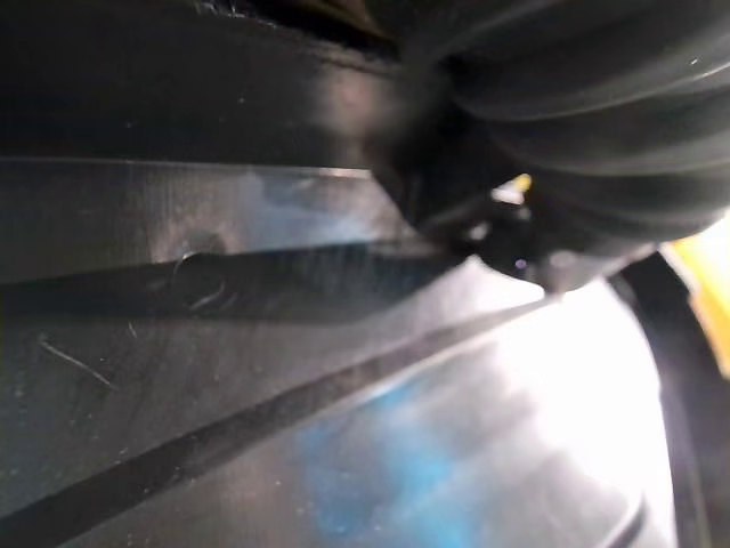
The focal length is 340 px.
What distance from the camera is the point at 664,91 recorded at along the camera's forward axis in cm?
4.7

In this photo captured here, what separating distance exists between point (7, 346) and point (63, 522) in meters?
0.036

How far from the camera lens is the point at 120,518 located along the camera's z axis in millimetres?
71

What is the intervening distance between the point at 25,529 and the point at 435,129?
0.420 feet

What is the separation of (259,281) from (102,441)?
4.9 cm

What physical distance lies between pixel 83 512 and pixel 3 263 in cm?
5.3

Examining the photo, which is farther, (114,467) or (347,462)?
(347,462)

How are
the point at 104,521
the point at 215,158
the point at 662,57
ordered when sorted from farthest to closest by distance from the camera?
the point at 215,158
the point at 104,521
the point at 662,57

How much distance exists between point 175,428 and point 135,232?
47 mm

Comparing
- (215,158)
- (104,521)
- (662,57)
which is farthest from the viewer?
(215,158)

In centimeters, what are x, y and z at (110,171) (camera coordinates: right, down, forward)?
(-6.3, -2.7, 8.1)

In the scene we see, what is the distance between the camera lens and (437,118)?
9.3 centimetres

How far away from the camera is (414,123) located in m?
0.096

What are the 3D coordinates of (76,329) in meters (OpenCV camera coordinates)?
(-0.065, 0.009, 0.075)

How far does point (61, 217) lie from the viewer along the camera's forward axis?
0.076m

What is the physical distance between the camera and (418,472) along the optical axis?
0.108m

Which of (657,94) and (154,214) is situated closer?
(657,94)

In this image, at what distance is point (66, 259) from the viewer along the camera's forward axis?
0.075 metres

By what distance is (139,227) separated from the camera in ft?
0.273

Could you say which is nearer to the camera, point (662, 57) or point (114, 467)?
point (662, 57)

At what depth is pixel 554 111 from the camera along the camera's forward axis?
0.051m

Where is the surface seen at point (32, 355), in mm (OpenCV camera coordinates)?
(-70, 14, 70)

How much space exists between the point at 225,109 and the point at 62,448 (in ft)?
0.260
